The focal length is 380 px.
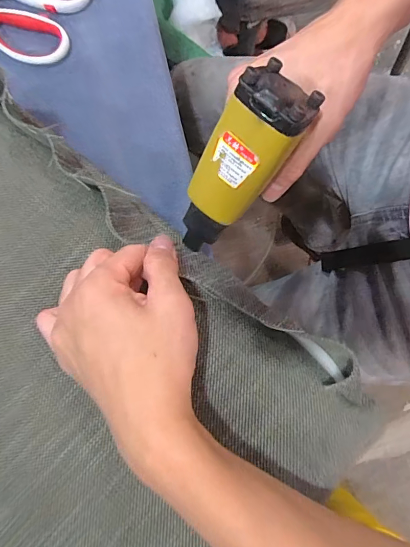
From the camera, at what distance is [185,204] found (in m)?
0.349

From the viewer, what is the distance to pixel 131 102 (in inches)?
14.61

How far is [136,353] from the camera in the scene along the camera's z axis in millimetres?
215

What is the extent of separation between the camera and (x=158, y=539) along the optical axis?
24.3cm

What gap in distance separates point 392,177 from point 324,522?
1.148ft

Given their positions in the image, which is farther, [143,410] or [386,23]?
[386,23]

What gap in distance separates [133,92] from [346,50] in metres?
0.214

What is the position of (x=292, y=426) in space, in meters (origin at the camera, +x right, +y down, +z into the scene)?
(0.059, 0.103, 0.252)

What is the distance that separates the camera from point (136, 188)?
1.145ft

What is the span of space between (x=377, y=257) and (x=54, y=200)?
12.98 inches

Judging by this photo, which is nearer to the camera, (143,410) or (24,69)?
(143,410)

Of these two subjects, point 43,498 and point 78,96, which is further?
point 78,96

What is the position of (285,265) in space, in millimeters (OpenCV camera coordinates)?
(231, -24, 1082)

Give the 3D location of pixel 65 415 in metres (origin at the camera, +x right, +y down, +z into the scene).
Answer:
(-0.098, 0.100, 0.266)

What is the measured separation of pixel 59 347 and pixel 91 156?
19.7cm

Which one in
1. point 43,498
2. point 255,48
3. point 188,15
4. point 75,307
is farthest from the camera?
point 255,48

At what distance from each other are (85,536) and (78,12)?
1.506 feet

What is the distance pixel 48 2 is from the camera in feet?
1.223

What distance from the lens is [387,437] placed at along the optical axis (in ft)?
3.213

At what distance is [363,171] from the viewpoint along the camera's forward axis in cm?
43.7

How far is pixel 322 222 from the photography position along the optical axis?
722 millimetres

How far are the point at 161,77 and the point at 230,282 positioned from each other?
0.747 ft

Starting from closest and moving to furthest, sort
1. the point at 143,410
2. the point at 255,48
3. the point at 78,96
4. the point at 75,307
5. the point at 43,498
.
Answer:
the point at 143,410 < the point at 75,307 < the point at 43,498 < the point at 78,96 < the point at 255,48
